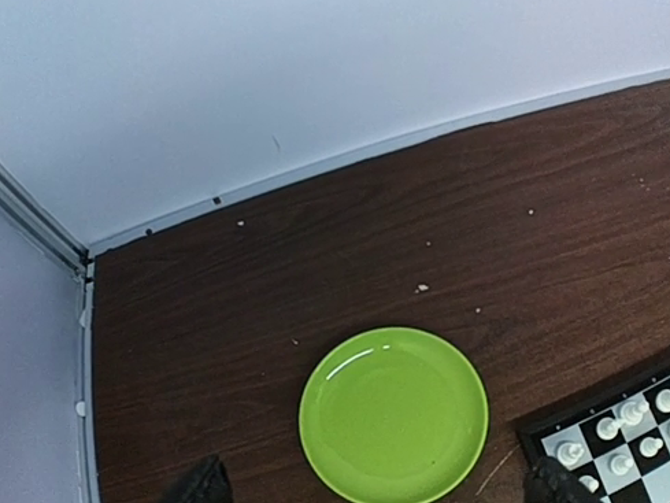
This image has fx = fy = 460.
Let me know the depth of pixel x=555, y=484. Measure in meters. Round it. 0.07 metres
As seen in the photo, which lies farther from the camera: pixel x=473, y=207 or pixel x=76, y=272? pixel x=76, y=272
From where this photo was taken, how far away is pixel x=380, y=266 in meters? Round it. 0.44 metres
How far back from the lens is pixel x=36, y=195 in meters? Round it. 0.48 metres
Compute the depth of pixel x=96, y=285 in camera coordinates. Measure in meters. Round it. 0.51 metres
